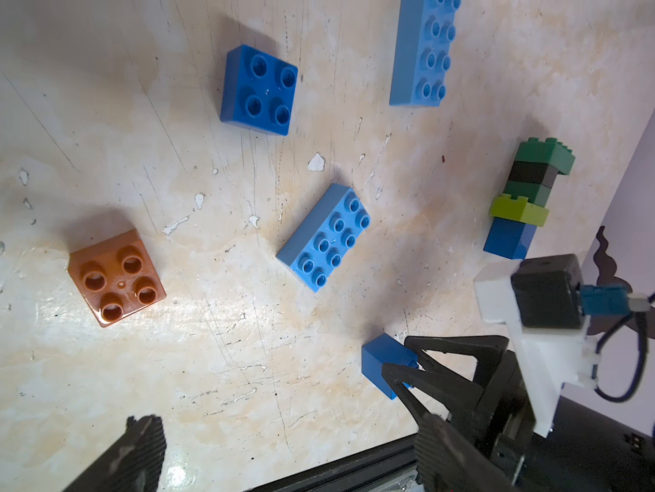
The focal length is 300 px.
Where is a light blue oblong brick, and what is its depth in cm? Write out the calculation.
Pixel: (325, 236)
Edges: (296, 274), (358, 196)
Apparent span = √((358 - 296)² + (274 - 196)²) = 100 px
Actual span ≈ 6.2 cm
Depth = focal length · actual span / apparent span = 300 · 6.2 / 100 = 18.6 cm
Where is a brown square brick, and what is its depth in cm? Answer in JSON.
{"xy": [116, 279], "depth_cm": 14.0}
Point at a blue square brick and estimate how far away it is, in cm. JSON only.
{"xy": [258, 89], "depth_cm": 14.7}
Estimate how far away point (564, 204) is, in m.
0.447
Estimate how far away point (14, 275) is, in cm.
13.5
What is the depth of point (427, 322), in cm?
33.8
